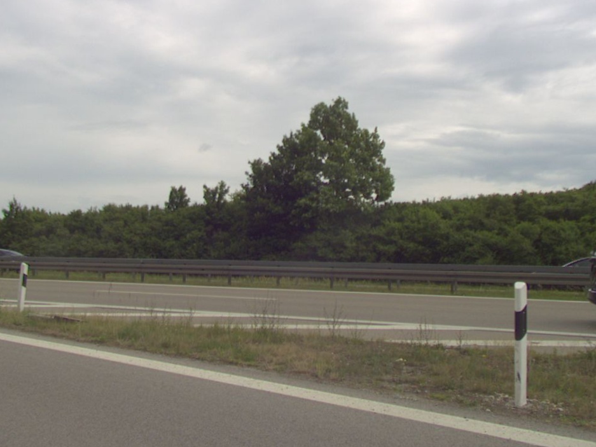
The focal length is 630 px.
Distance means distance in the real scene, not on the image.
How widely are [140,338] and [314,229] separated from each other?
3752 cm

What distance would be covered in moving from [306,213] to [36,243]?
24461 mm

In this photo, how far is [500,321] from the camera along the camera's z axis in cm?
1181

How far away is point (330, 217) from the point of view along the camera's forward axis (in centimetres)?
4434

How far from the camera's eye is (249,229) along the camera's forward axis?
46.4m

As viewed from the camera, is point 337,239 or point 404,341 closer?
point 404,341

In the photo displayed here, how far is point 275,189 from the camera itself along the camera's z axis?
147ft

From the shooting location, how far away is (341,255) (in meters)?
42.7

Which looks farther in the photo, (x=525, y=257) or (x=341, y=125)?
(x=341, y=125)

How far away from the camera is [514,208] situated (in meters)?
40.2

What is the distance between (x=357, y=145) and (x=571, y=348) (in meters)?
36.9

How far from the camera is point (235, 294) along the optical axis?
19280mm

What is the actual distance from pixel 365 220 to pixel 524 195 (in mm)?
9986

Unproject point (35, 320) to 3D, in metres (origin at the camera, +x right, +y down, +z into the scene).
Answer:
(-4.67, 1.67, 10.91)

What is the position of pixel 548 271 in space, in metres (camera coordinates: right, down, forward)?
(4.48, 0.85, 11.87)

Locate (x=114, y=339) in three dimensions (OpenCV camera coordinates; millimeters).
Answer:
(-2675, 1642, 9046)

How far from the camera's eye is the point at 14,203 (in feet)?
179

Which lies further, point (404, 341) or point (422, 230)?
point (422, 230)

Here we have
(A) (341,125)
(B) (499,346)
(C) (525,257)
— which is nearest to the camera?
(B) (499,346)

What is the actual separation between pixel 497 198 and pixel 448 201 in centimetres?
322

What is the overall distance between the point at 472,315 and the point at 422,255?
27.1m

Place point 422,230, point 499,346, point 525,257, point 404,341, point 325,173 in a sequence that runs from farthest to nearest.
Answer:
point 325,173 > point 422,230 > point 525,257 > point 404,341 > point 499,346

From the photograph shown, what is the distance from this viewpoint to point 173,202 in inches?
2052
